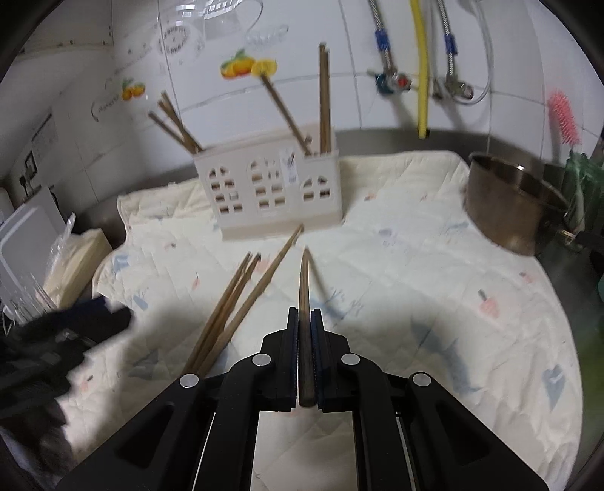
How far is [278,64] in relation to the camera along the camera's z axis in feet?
0.976

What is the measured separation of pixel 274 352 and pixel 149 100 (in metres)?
0.503

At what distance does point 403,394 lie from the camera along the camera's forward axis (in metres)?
0.060

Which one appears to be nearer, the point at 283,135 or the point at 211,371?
the point at 211,371

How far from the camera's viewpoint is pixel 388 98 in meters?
0.334

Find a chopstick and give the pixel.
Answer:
(303, 302)

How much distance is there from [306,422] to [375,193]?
1.194 ft

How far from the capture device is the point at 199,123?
357 mm

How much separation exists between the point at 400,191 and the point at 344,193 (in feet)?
0.339

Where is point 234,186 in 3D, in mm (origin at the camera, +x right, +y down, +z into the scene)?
(-89, -94, 294)

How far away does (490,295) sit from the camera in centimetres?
18.6

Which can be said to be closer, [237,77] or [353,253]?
[353,253]

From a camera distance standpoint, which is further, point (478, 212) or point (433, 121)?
point (433, 121)

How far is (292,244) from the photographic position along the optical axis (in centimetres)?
31.3

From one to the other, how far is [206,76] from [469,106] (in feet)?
1.737

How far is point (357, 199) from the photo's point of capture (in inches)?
15.14

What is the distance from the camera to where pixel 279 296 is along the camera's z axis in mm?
247

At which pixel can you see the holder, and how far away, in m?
[264, 189], 0.296 m

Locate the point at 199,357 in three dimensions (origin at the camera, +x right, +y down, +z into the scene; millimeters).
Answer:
(-99, 98, 196)
